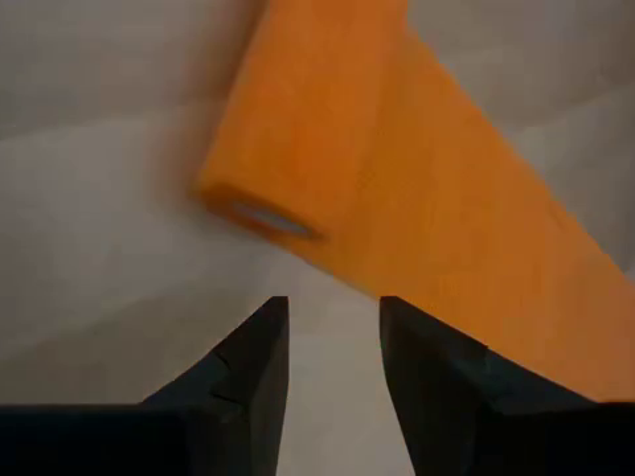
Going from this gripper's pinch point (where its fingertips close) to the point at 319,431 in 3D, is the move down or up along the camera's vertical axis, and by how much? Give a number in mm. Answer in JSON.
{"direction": "down", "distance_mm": 44}

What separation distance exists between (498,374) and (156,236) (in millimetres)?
83

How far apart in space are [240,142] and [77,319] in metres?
0.06

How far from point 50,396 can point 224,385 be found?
0.186 feet

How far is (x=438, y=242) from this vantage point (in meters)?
0.18

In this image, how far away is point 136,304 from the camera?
0.10 meters

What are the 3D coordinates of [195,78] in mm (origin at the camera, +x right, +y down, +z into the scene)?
(-34, -44, 115)

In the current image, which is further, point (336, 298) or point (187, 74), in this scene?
point (336, 298)

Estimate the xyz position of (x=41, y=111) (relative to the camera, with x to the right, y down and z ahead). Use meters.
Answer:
(-0.061, -0.028, 0.091)

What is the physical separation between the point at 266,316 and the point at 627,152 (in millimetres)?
382

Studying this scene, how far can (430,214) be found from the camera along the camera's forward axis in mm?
177

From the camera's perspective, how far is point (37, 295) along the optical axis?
0.09 metres

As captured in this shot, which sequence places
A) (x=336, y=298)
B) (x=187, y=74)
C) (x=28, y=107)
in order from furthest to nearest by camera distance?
(x=336, y=298) → (x=187, y=74) → (x=28, y=107)

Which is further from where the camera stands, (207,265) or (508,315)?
(508,315)

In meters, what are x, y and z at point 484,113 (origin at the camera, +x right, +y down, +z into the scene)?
(0.080, -0.060, 0.210)

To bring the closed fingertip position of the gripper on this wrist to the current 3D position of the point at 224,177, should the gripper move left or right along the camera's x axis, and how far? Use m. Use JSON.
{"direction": "left", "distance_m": 0.026}

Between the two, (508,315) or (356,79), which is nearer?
(356,79)

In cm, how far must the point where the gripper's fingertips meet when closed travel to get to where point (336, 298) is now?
3.8

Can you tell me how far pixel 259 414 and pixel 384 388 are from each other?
104mm

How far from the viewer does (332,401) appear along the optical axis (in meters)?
0.15

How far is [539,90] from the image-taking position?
0.25 meters

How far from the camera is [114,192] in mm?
101

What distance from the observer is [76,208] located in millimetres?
95

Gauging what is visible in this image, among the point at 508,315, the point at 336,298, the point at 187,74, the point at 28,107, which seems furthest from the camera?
the point at 508,315

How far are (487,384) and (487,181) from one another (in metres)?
0.16

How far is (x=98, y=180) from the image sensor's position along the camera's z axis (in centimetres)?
9.9

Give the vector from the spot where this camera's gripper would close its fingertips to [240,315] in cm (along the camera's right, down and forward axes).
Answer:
(-2.6, 0.2, 1.3)
